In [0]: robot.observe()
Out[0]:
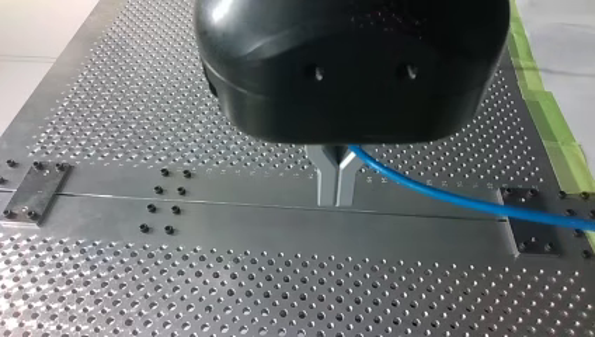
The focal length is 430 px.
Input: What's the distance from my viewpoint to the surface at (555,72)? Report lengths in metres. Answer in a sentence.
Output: The surface at (555,72) sits about 0.739 m away.
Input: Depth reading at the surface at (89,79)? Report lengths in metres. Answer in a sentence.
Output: Its depth is about 0.713 m.
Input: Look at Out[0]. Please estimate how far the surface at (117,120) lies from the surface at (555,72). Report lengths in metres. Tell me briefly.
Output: roughly 0.730 m
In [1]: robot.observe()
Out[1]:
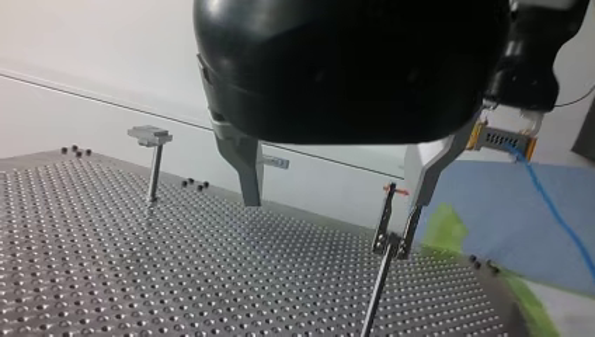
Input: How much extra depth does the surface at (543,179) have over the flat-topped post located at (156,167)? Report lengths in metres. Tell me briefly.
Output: 0.431 m.
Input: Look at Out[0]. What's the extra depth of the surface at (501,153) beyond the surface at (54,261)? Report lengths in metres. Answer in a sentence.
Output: It's 0.116 m farther away.
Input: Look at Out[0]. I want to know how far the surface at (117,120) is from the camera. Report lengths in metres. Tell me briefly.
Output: Close to 0.651 m.
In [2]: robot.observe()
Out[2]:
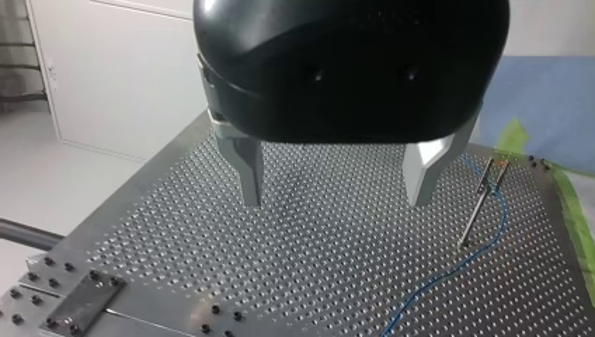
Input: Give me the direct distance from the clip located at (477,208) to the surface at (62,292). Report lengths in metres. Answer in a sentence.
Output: They're about 0.621 m apart.
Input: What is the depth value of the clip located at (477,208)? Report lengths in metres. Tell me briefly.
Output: Looks like 0.698 m.
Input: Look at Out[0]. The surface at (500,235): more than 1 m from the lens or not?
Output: No.
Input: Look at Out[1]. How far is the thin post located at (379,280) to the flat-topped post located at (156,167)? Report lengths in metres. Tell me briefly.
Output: ~0.417 m
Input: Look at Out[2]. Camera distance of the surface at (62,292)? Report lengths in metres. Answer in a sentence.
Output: I'd say 0.551 m.
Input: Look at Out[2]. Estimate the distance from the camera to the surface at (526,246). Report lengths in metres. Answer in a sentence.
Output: Its depth is about 0.753 m.
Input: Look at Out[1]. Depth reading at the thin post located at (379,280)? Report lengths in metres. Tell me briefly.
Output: Approximately 0.375 m.
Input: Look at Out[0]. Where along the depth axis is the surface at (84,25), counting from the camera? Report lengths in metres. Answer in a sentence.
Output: It's about 0.811 m away.
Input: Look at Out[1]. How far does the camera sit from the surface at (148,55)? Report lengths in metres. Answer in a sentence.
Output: That's 1.491 m.
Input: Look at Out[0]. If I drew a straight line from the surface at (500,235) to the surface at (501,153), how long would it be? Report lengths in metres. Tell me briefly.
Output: approx 0.142 m
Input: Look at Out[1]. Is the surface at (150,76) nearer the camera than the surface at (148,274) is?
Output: No.
